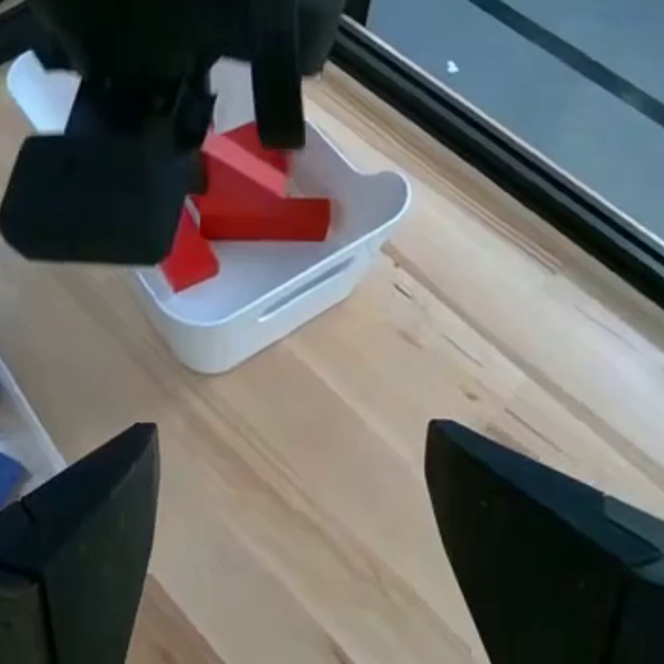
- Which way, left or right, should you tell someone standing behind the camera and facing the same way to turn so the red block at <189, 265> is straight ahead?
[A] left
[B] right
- [A]
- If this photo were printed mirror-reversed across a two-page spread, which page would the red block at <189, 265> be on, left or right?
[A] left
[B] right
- [B]
